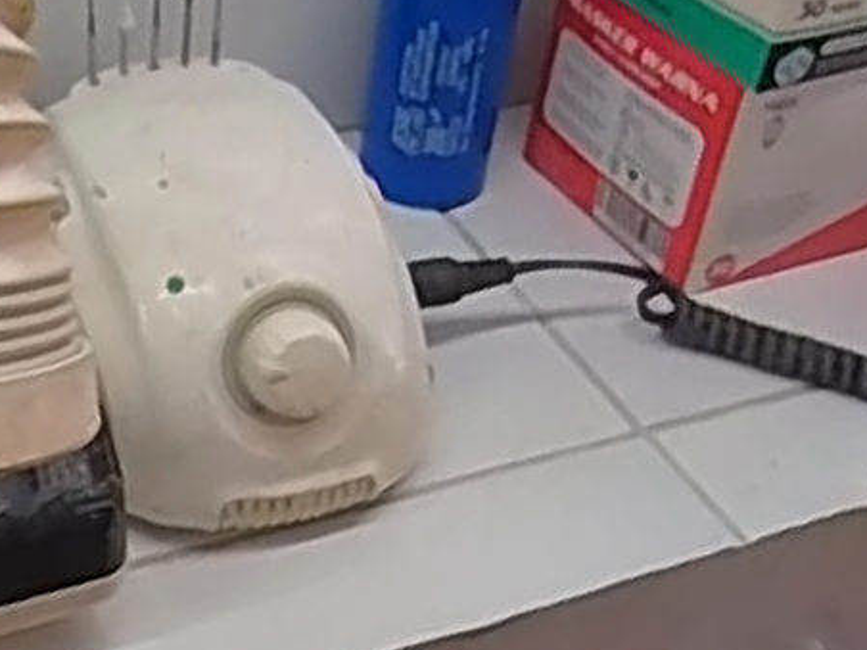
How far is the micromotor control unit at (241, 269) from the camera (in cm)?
45.9
